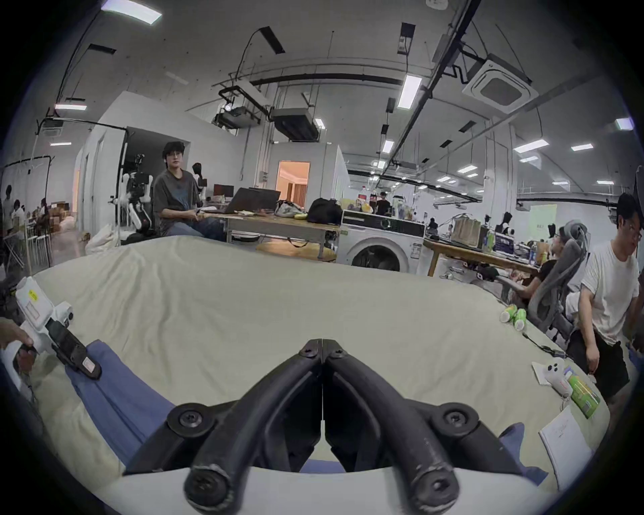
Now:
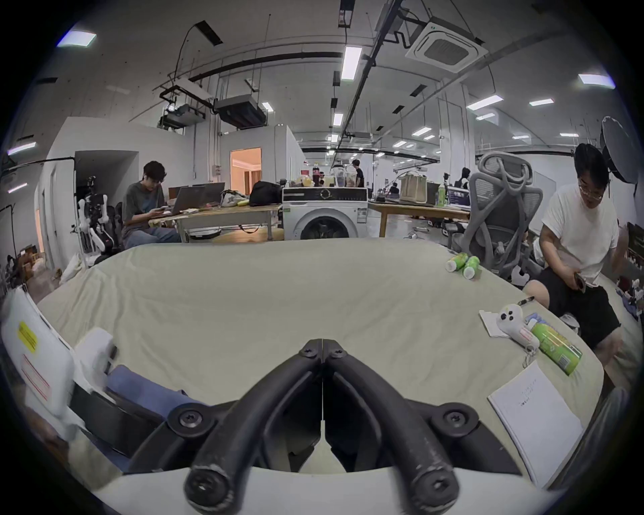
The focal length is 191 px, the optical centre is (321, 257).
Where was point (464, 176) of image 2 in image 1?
[505, 221]
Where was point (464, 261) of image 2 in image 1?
[514, 312]
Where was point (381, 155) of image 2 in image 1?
[424, 188]
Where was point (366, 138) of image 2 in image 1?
[411, 168]
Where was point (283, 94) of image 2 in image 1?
[336, 113]
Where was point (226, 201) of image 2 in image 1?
[282, 211]
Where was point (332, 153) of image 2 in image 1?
[376, 179]
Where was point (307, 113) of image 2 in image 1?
[358, 135]
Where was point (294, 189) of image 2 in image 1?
[356, 214]
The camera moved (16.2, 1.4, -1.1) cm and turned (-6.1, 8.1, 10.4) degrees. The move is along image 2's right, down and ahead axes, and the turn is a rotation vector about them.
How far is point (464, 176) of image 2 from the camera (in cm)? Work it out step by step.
Same point in image 1: (505, 221)
Lens distortion: too large to triangulate
Depth by eye ≈ 303.4 cm
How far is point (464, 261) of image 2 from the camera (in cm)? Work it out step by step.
Same point in image 1: (514, 312)
Lens distortion: too large to triangulate
Depth by eye ≈ 59.9 cm
